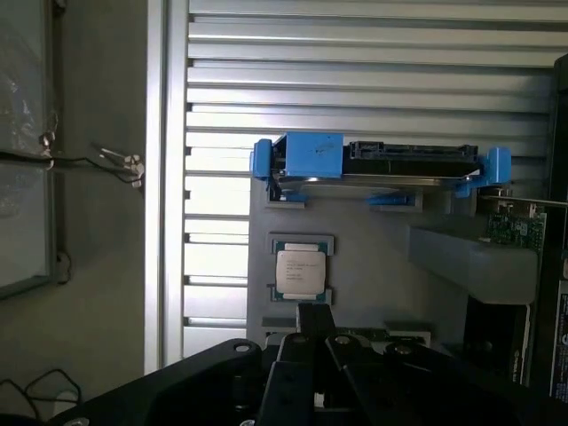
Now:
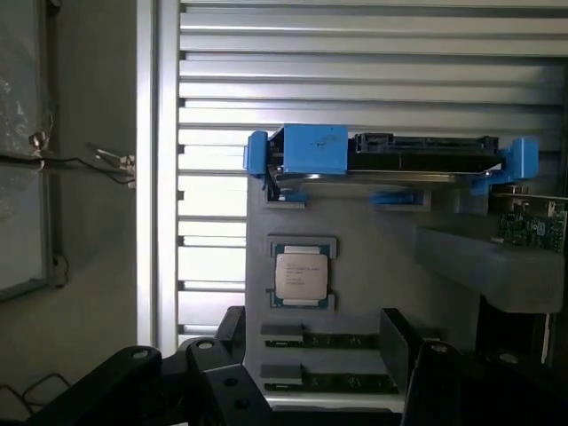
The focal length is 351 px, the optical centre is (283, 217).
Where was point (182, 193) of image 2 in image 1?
[188, 192]
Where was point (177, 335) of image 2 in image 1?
[183, 327]
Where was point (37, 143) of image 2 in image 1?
[47, 143]
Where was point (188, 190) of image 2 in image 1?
[194, 190]
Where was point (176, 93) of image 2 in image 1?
[184, 98]
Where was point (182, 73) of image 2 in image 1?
[190, 79]
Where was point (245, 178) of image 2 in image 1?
[248, 179]
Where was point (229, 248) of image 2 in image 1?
[232, 244]
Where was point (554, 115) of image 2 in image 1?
[540, 123]
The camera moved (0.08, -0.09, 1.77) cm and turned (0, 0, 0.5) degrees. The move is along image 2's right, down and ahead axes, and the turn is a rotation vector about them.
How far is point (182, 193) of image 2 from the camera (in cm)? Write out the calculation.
Same point in image 1: (188, 192)
Lens distortion: small
Without the rotation = (188, 192) rotated by (0, 0, -0.5) degrees = (188, 193)
Disparity in x = 188 - 182 = 6 px, too small to triangulate
Depth: about 30.6 cm
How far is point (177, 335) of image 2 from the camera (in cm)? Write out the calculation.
Same point in image 1: (183, 327)
Lens distortion: small
Without the rotation = (183, 327) rotated by (0, 0, -0.5) degrees = (184, 328)
Disparity in x = 184 - 177 = 7 px, too small to triangulate
Depth: about 31.1 cm
